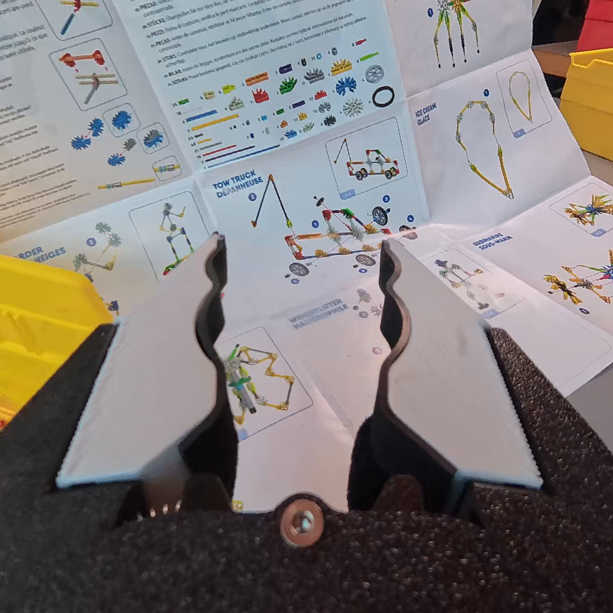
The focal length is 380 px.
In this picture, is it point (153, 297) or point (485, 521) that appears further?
point (153, 297)

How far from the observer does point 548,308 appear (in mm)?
280

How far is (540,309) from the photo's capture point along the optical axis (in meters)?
0.28

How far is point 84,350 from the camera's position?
0.278 feet

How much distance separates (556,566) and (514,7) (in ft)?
1.53

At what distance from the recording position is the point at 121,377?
0.08 meters

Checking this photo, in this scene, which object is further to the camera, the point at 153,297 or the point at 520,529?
the point at 153,297

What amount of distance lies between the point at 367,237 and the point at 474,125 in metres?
0.15

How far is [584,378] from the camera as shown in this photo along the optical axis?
23.7 cm

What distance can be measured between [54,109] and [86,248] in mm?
97

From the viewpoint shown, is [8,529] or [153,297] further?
[153,297]

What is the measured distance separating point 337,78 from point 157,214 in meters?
0.18

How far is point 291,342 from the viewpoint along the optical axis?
0.847 feet

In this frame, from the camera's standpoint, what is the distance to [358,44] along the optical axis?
0.934ft

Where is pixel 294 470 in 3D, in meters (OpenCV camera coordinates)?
(-0.006, 0.080, 0.198)

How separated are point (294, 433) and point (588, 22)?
81.0cm

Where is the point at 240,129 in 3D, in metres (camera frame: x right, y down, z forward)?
(-0.051, -0.138, 0.287)

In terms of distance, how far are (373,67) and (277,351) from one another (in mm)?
235

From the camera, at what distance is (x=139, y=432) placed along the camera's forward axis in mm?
70

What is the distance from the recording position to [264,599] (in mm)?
48

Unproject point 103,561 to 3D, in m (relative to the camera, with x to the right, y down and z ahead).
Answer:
(-0.026, 0.032, 0.051)
